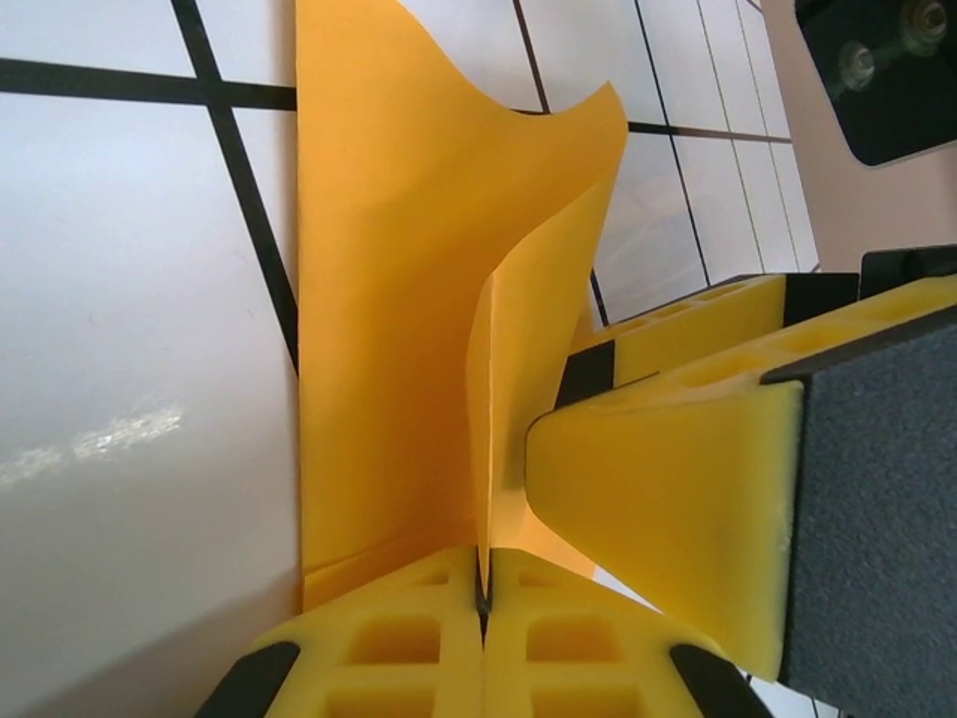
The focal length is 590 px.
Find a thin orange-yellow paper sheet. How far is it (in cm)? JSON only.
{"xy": [453, 208], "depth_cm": 11.4}
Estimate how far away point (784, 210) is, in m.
0.40
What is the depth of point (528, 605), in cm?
7.2
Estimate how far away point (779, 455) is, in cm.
6.4
